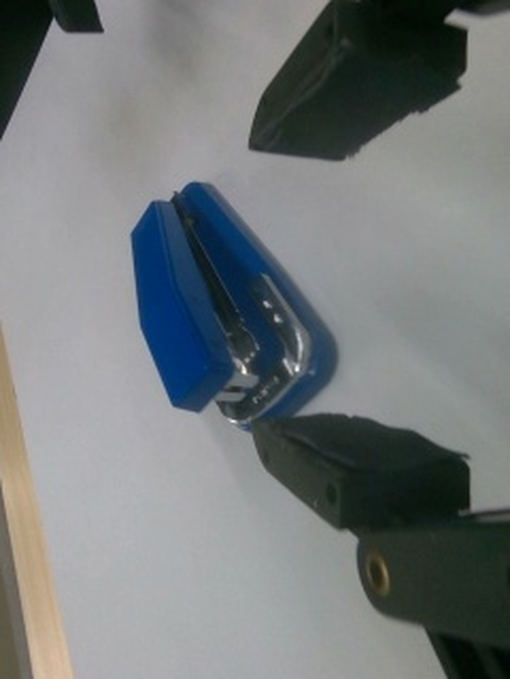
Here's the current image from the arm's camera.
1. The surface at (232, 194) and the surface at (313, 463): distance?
It comes to 18.9 cm.
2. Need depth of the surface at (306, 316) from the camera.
I'd estimate 18.7 cm.
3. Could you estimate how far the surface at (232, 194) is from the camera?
Depth: 23.7 cm.
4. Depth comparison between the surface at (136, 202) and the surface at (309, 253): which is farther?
The surface at (136, 202) is deeper.
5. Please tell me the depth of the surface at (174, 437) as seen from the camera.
It's 24.4 cm away.
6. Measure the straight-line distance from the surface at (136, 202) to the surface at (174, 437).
Straight line: 15.6 cm.
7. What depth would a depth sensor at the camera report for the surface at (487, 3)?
Around 6.2 cm.
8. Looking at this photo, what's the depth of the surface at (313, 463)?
Approximately 7.5 cm.
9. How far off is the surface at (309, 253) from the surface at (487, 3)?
It comes to 13.8 cm.
